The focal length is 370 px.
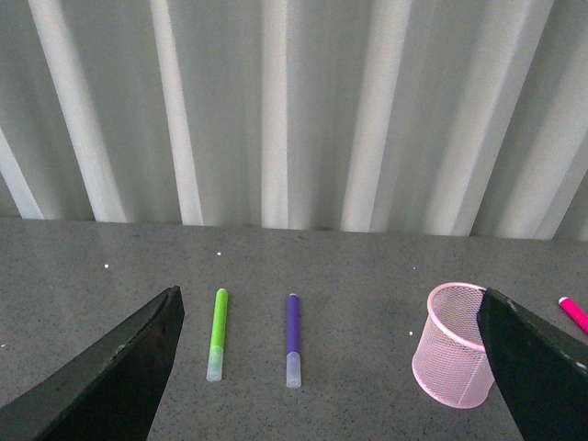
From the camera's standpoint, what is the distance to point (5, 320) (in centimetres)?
45.7

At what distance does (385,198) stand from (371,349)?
0.287 m

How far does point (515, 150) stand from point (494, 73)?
0.519 feet

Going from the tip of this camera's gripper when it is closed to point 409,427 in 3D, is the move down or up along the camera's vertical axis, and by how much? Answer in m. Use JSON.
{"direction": "down", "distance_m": 0.177}

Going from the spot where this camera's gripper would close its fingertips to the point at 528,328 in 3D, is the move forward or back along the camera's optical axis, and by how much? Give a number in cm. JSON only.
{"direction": "back", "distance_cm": 2.1}

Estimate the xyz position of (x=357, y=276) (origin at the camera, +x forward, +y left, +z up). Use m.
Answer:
(0.559, -0.097, -0.076)

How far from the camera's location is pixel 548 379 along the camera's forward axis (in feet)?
0.248

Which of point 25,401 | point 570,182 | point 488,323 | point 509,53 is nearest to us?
point 25,401

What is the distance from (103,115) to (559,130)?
0.706m

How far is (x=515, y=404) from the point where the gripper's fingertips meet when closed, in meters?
0.050

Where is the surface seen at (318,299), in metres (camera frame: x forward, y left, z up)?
(0.512, -0.034, -0.102)

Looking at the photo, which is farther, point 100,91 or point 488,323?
point 100,91

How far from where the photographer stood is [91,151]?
58.0 cm

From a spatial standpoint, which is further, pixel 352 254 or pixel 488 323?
pixel 352 254

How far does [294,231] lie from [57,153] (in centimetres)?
43.6

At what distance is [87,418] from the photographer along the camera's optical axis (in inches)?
2.41

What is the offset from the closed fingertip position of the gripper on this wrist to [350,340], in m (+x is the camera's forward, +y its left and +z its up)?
(0.348, -0.060, -0.119)

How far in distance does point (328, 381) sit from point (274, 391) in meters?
0.060

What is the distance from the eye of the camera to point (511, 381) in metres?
0.086

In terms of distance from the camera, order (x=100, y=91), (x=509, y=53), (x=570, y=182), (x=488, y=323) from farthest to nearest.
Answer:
(x=570, y=182) → (x=100, y=91) → (x=509, y=53) → (x=488, y=323)

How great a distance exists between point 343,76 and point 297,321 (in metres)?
0.365

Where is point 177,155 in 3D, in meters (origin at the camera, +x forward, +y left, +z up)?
(0.584, 0.186, 0.112)

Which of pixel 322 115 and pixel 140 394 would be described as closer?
pixel 140 394

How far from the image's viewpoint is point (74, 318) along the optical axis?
461 mm

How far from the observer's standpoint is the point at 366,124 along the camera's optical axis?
0.566 metres

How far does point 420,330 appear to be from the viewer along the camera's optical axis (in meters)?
0.470

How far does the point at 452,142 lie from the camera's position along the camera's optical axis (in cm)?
60.0
